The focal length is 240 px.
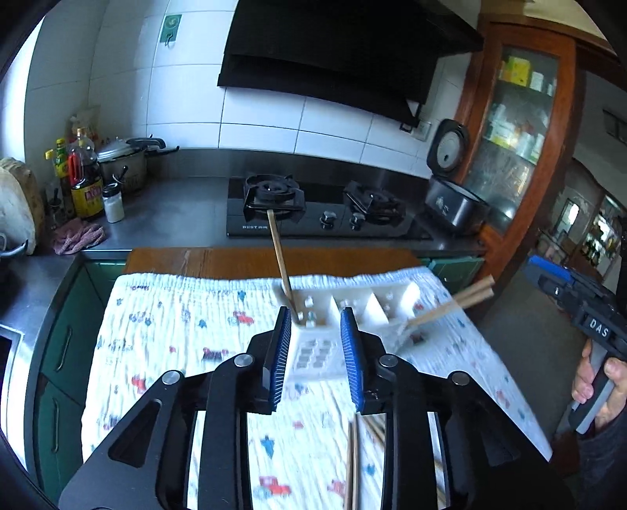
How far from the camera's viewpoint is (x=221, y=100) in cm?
75.5

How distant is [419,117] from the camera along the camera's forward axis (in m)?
1.020

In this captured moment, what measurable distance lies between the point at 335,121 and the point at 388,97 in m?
0.268

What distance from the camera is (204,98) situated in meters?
0.726

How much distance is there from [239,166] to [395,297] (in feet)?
2.772

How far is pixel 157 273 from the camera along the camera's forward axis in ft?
1.394

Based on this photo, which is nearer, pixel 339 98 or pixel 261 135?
pixel 339 98

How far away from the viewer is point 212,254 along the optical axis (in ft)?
1.703

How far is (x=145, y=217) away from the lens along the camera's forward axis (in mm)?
585

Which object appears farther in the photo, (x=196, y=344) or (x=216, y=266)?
(x=216, y=266)

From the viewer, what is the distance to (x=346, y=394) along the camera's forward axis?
0.316m

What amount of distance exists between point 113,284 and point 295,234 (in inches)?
22.17

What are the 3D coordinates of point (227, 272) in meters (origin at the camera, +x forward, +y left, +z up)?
(0.481, 0.186, -0.039)

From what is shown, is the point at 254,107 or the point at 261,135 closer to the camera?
the point at 254,107

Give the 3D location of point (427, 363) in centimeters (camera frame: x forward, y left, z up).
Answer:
(38.4, -20.8, -20.6)

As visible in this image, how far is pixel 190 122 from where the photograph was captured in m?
0.767

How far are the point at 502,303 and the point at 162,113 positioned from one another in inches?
81.77

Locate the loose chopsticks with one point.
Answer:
[353,463]
